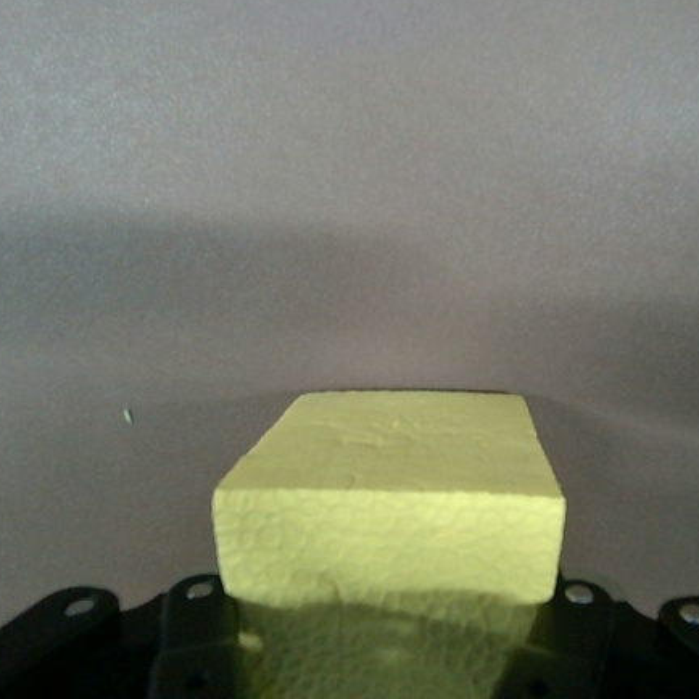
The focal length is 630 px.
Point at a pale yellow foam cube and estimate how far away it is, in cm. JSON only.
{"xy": [377, 496], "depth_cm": 10.5}
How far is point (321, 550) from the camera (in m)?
0.107
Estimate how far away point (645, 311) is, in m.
0.165
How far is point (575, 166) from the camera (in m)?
0.159
